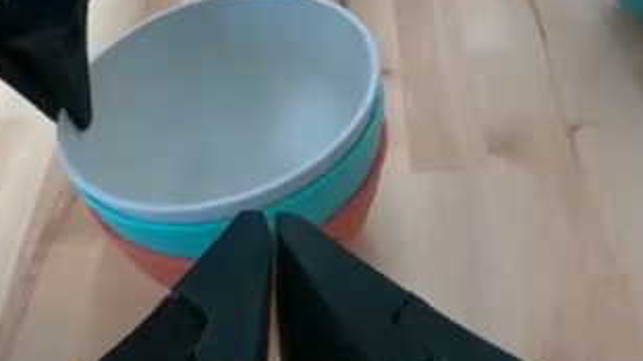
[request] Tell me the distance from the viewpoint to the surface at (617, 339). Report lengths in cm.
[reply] 32.0
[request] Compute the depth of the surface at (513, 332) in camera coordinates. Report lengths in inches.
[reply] 12.8
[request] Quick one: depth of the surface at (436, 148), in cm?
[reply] 40.9
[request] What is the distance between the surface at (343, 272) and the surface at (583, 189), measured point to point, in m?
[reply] 0.322
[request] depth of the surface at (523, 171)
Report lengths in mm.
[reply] 391
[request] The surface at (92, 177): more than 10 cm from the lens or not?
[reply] Yes.
